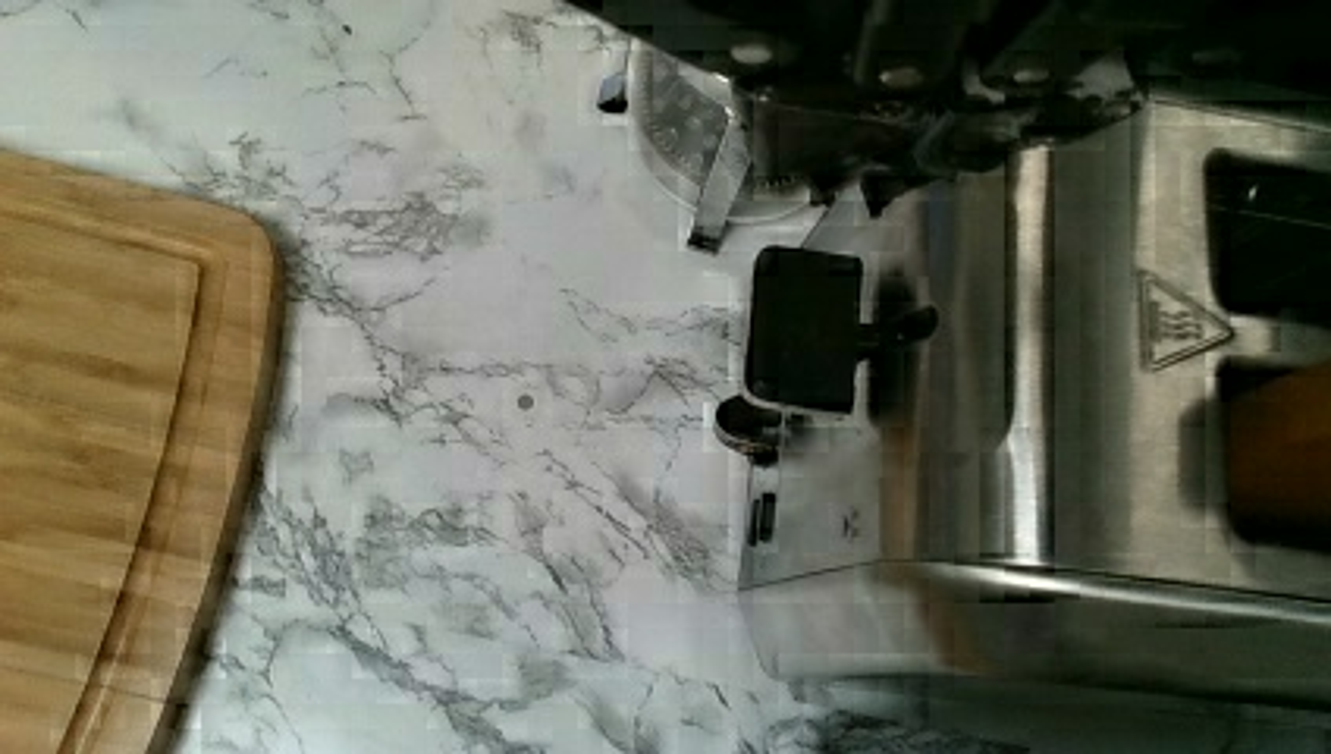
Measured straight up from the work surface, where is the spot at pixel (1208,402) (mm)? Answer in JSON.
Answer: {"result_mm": 189}
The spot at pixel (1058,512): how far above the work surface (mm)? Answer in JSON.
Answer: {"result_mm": 180}
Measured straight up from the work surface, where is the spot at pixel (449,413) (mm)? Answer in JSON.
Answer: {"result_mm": 0}
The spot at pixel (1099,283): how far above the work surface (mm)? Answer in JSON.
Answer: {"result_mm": 186}
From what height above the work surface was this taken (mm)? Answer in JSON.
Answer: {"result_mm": 365}
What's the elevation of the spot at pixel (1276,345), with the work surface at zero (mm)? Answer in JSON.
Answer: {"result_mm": 190}
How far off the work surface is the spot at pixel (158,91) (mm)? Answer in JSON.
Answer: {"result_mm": 0}
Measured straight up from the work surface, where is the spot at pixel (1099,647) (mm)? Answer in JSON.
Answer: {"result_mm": 175}
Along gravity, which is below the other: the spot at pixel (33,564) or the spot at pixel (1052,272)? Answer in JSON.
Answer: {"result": "spot at pixel (33,564)"}
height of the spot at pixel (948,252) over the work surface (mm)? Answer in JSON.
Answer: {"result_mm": 171}
